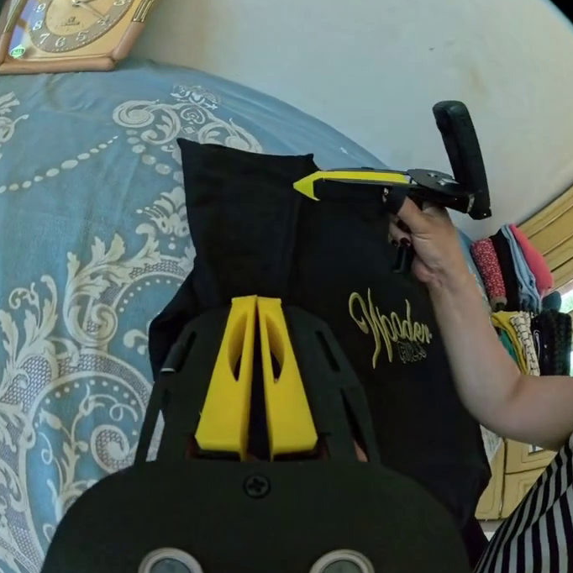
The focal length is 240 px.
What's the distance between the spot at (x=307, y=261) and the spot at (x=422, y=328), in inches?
approx 9.7 inches

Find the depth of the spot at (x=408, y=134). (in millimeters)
659 millimeters.

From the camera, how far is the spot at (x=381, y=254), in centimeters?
Roughly 39.6 centimeters from the viewpoint.

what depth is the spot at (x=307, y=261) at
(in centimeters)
That's 27.7 centimeters.

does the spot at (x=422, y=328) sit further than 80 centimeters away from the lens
No

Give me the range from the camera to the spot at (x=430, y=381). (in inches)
12.3 inches or so.

